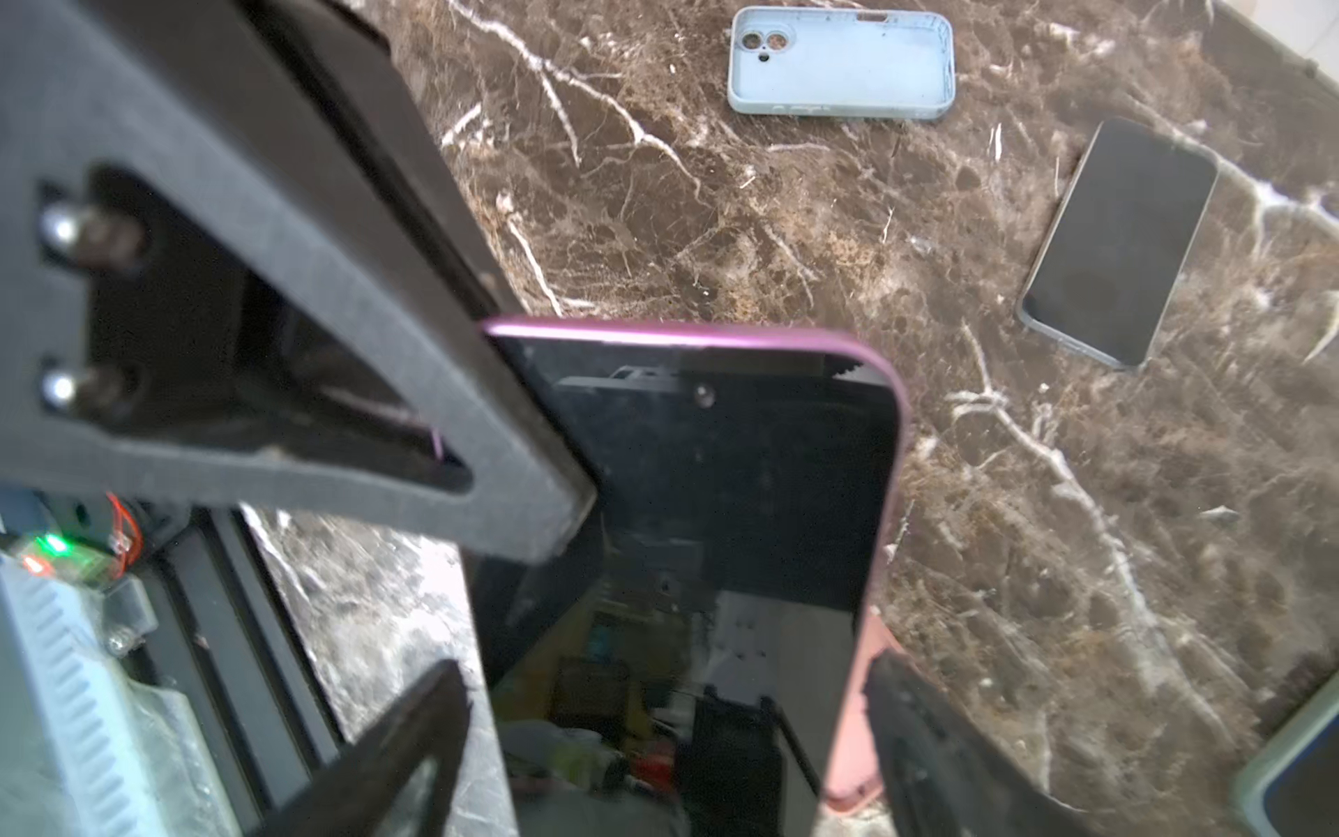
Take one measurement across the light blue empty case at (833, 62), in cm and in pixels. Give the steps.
Real size ≈ 15.2 cm
Edges: (729, 59), (954, 66)
Size in the image = sqrt((954 - 729)^2 + (66 - 59)^2) = 225 px
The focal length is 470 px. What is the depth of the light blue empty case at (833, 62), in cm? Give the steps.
Distance from the camera = focal length * real size / size in the image = 470 * 15.2 / 225 = 31.8 cm
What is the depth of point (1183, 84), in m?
0.308
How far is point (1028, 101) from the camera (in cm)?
31.2
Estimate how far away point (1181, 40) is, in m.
0.316
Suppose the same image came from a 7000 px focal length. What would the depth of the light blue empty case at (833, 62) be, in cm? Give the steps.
Distance from the camera = focal length * real size / size in the image = 7000 * 15.2 / 225 = 472.9 cm
